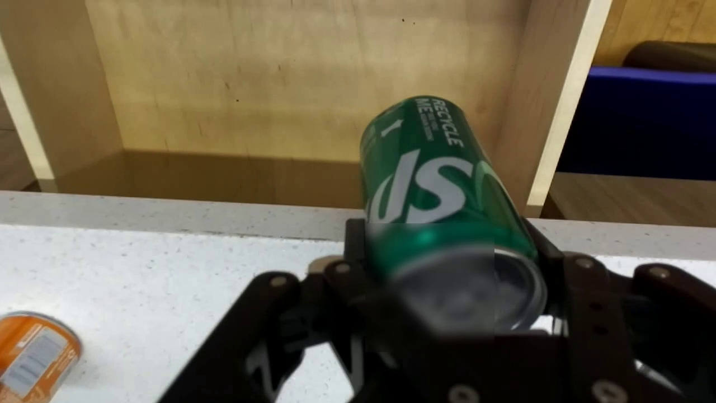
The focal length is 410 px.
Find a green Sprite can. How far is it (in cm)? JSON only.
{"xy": [451, 247], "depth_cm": 12.4}
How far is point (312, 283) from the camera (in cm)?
12.2
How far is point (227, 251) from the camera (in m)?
0.243
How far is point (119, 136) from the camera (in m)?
0.371
